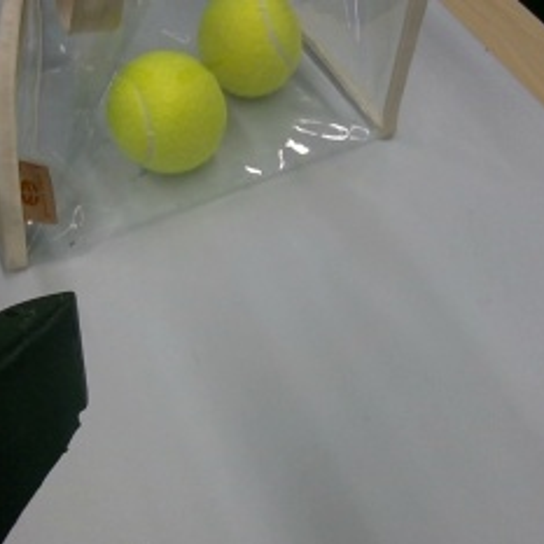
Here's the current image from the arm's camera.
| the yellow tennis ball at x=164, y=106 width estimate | 64 mm. |
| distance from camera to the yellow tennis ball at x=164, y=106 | 271 mm. |
